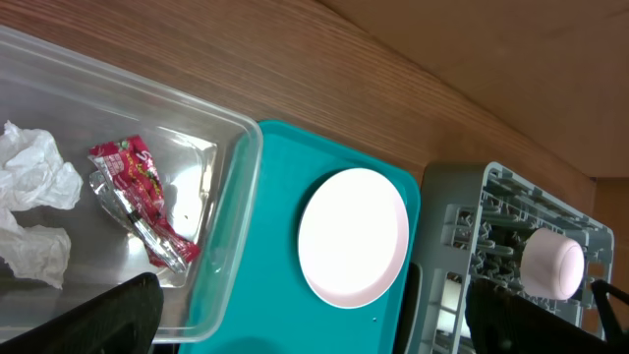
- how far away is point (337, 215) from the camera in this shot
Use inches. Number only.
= 17.5
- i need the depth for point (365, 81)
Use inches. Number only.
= 18.9
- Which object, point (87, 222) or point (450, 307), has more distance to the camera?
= point (450, 307)
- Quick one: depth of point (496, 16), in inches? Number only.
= 15.1
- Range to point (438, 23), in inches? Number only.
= 16.6
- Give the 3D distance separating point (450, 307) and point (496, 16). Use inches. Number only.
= 15.0
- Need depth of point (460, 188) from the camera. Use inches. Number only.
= 18.8
